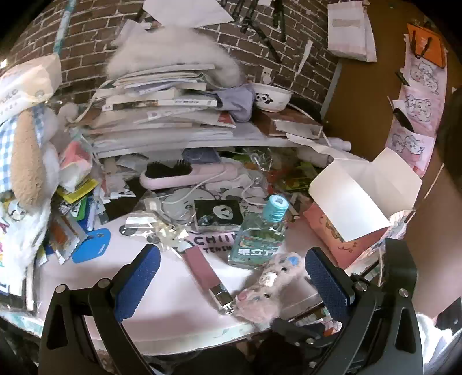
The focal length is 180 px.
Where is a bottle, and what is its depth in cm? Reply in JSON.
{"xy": [260, 236], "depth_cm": 18.1}
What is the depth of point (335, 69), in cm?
60.5
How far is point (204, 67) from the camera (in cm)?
30.0
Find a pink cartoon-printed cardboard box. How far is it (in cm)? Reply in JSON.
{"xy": [360, 198], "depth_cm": 20.1}
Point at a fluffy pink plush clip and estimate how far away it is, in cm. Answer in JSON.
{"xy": [257, 303], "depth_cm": 15.7}
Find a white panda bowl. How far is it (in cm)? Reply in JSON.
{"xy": [270, 98], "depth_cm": 36.2}
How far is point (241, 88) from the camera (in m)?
0.363
